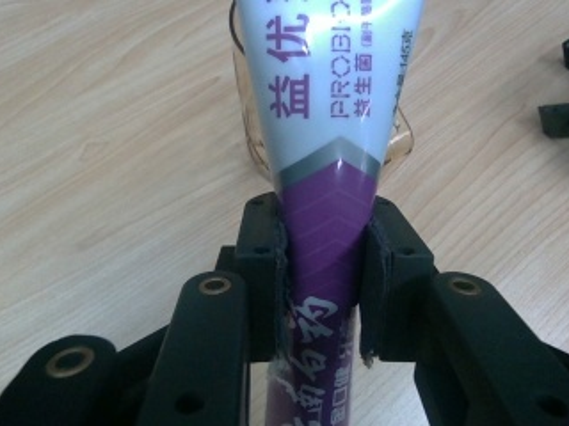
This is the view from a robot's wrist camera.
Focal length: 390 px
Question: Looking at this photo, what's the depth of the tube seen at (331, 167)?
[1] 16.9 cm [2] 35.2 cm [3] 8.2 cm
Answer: 3

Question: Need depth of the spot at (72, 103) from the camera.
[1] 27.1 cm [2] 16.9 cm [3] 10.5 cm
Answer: 1

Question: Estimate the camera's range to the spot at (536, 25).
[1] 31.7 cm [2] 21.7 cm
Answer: 1

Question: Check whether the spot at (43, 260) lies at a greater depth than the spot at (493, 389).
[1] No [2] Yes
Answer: 2

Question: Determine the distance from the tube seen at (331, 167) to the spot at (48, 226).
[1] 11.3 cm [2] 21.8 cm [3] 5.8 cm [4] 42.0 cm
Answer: 2

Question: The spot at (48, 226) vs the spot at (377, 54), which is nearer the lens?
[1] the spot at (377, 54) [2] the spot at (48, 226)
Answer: 1

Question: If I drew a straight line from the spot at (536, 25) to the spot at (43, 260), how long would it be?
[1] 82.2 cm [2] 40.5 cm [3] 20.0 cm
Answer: 2

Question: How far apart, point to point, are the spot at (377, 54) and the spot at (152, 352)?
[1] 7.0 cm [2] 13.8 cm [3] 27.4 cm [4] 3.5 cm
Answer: 1

